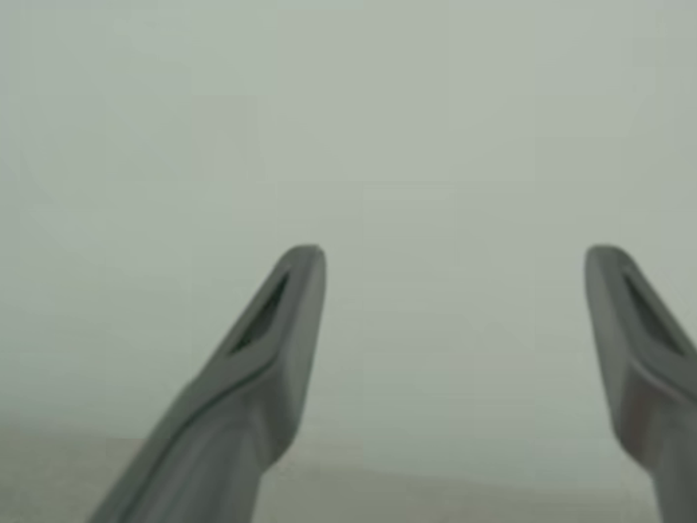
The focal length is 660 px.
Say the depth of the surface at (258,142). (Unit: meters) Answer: 0.664 m
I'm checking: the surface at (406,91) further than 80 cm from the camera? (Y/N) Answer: N
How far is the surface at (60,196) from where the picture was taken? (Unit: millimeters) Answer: 739 mm
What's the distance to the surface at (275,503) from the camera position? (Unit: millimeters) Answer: 473 mm
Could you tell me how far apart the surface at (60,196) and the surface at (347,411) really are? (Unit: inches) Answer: 14.8 in
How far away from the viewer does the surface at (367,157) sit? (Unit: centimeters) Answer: 63.6 cm
